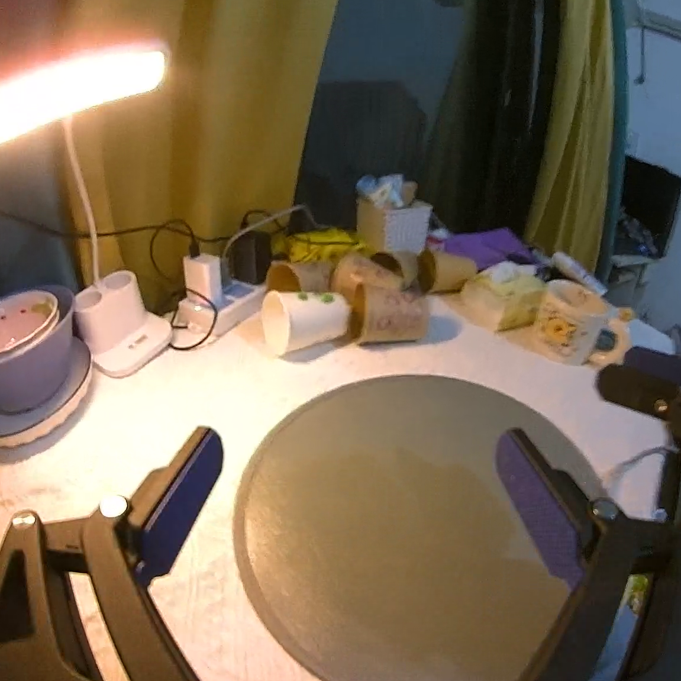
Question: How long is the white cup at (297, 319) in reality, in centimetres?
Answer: 10.2 centimetres

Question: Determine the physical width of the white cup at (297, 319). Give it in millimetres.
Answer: 59 millimetres

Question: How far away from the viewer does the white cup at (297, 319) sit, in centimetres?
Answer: 37.1 centimetres

